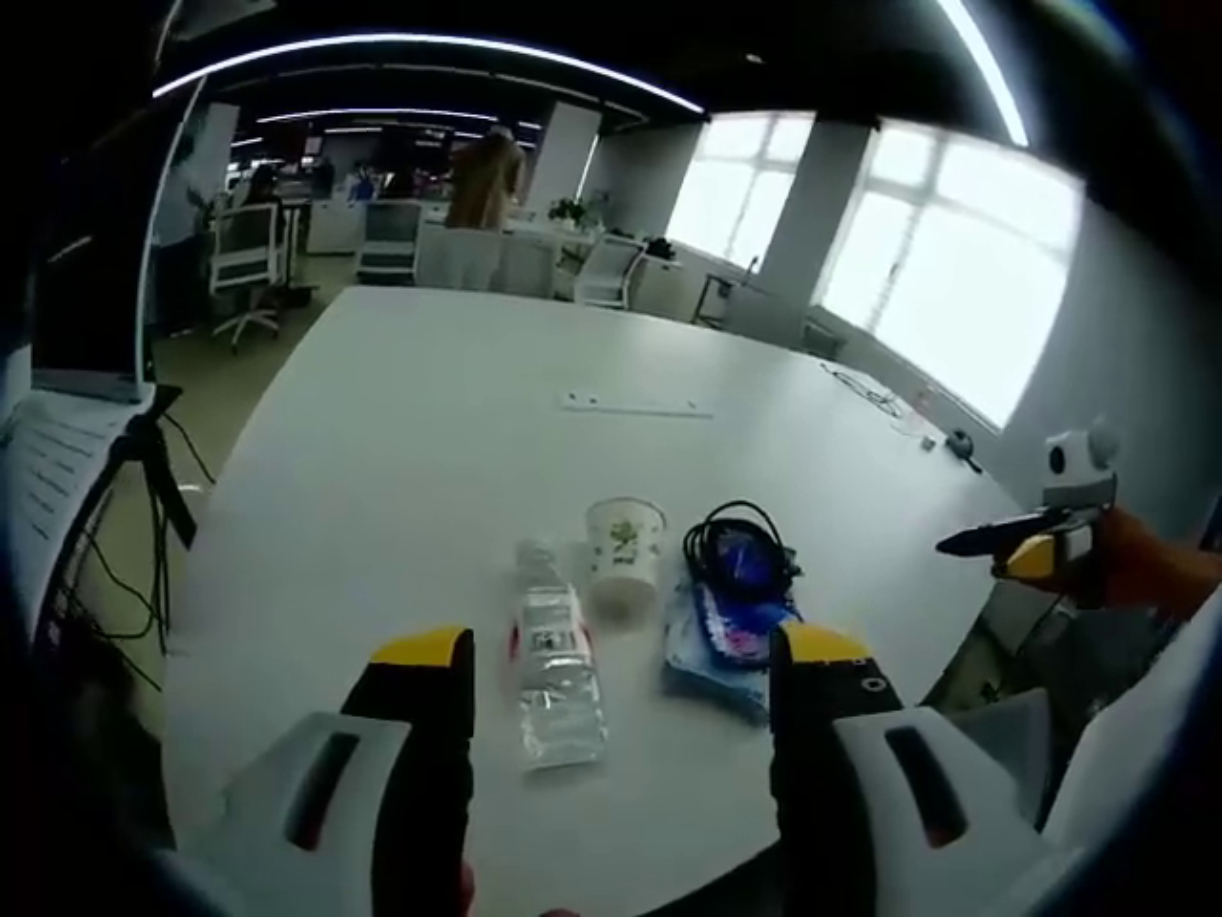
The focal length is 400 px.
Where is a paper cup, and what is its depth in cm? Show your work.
Location: (625, 526)
Opposite edges: (590, 555), (659, 555)
Size in the image = 659 − 590 = 69 px
Actual size ≈ 5.5 cm
Distance = focal length × actual size ÷ size in the image = 400 × 5.5 ÷ 69 = 31.9 cm
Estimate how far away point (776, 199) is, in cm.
294.9
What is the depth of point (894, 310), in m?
2.174
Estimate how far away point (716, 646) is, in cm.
29.8
